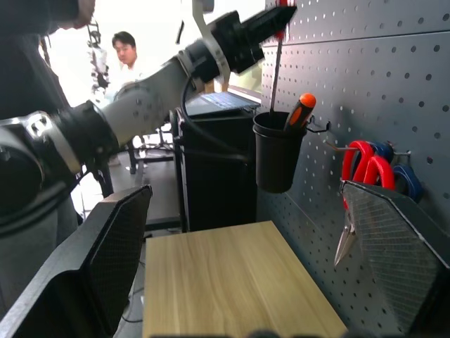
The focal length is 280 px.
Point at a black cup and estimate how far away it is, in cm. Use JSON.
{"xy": [275, 151], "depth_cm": 40.2}
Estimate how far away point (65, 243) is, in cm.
6.7
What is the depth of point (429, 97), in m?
0.244
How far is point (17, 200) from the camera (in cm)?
24.2
